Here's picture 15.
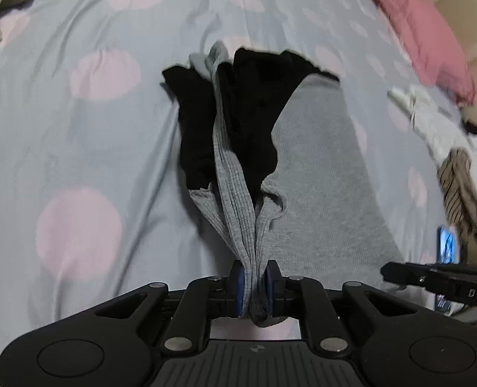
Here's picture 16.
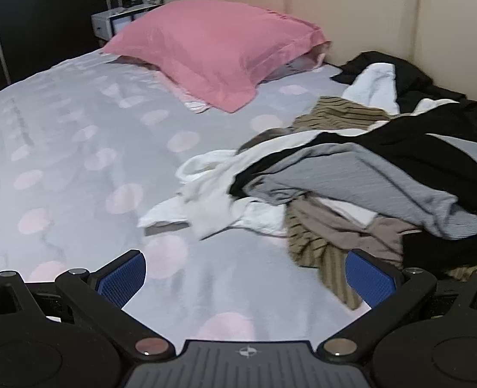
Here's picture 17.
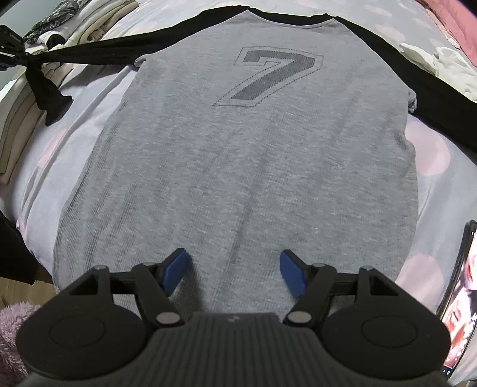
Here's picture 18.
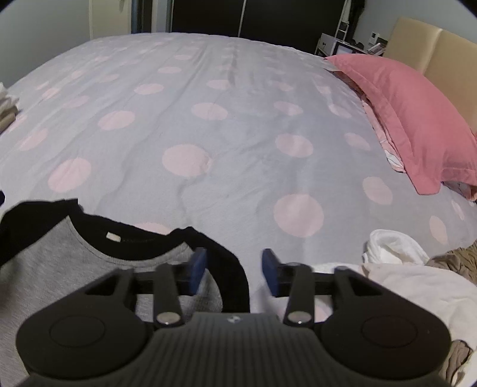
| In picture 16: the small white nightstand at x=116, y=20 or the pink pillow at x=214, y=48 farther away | The small white nightstand. |
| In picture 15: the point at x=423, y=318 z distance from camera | 2.2 inches. |
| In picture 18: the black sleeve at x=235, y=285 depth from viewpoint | 7.6 inches. |
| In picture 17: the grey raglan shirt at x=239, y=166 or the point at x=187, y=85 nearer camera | The grey raglan shirt at x=239, y=166. |
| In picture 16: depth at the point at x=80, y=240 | 17.6 inches. |
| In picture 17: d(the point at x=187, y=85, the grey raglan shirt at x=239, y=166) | 5.2 inches. |
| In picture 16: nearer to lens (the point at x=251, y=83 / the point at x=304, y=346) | The point at x=304, y=346. |
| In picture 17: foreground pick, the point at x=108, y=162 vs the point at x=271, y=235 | The point at x=271, y=235. |
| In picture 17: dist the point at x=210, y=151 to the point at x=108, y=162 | 4.6 inches. |
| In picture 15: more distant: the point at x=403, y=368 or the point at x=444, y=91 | The point at x=444, y=91. |
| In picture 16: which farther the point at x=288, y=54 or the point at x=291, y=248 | The point at x=288, y=54. |
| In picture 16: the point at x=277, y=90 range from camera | 31.4 inches. |
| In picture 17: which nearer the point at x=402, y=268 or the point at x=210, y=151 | The point at x=402, y=268. |
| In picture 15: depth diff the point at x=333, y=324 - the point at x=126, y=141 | -5.5 inches. |
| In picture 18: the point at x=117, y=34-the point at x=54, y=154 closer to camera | The point at x=54, y=154. |
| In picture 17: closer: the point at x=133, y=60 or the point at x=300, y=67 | The point at x=300, y=67. |
